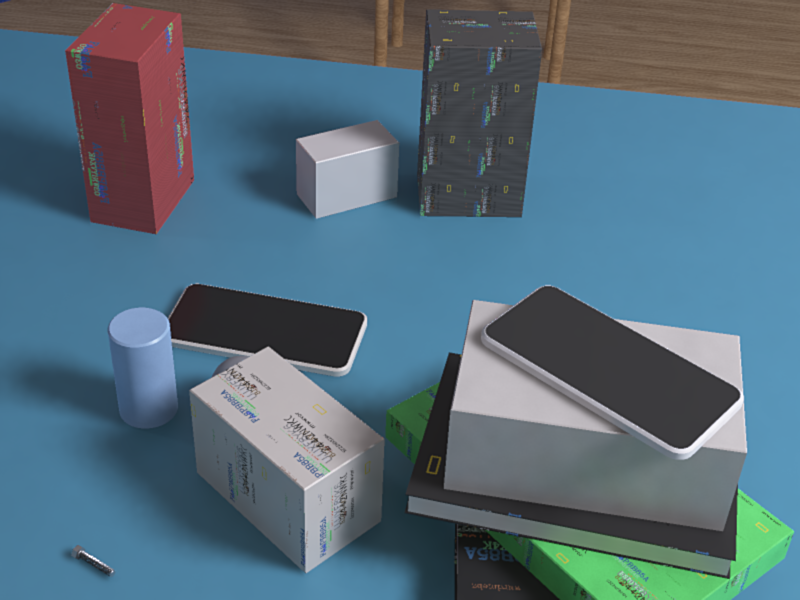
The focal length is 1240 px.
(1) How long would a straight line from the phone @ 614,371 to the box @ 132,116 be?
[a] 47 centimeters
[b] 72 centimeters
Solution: [a]
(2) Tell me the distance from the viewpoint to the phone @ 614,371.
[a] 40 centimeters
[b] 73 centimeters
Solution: [b]
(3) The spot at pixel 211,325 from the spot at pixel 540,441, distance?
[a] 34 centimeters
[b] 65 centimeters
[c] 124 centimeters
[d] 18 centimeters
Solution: [a]
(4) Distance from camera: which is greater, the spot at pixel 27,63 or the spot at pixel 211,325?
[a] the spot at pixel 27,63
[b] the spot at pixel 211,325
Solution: [a]
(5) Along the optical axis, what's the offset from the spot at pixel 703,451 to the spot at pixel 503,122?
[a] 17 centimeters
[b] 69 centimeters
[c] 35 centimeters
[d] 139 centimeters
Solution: [c]
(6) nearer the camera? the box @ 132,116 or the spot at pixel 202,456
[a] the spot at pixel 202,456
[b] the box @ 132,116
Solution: [a]
